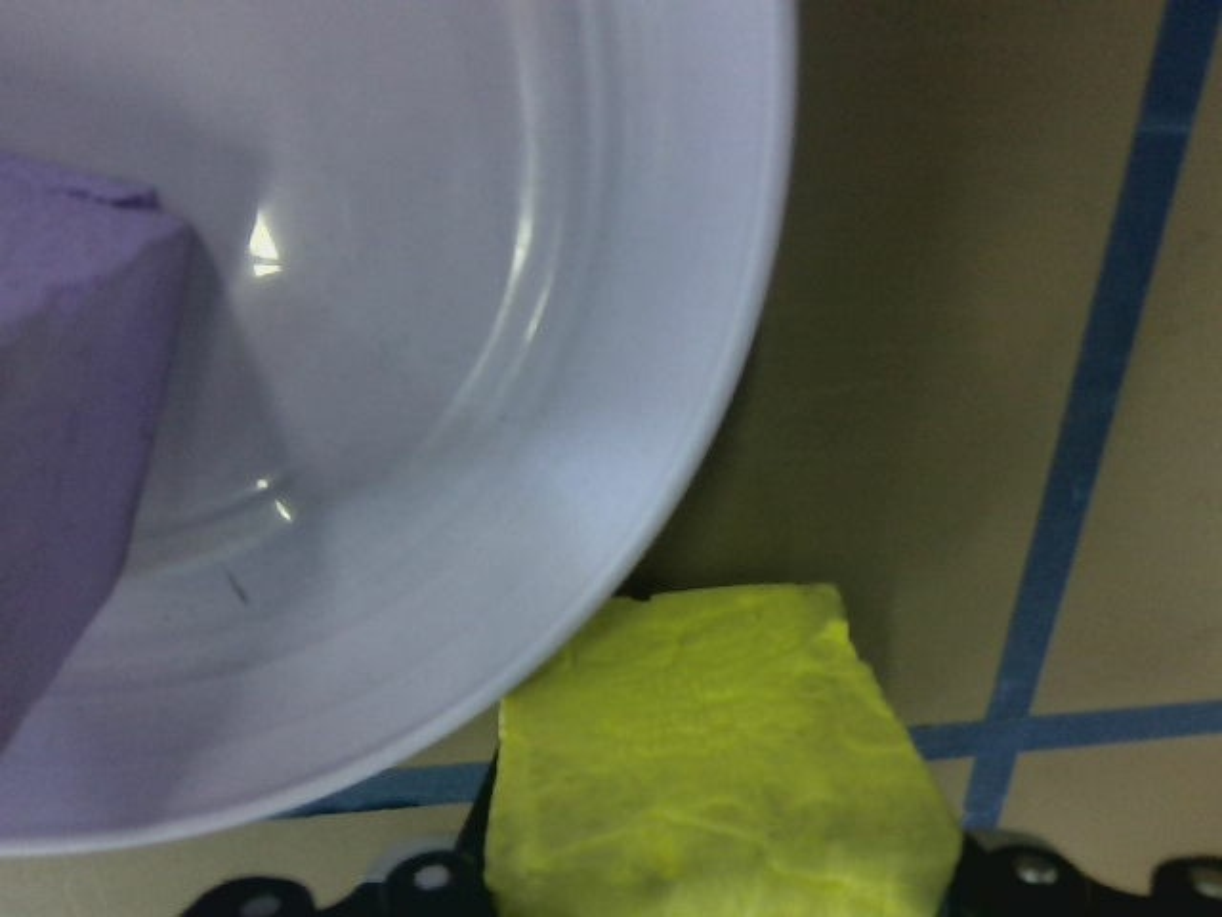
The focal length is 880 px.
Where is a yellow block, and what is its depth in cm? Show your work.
Pixel: (715, 765)
Opposite edges: (497, 750), (915, 750)
Apparent size = 915 - 497 = 418 px
True size ≈ 5.8 cm
Distance = focal length * true size / apparent size = 880 * 5.8 / 418 = 12.2 cm
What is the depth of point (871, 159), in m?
0.135
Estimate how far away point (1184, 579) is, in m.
0.180
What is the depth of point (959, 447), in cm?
15.9
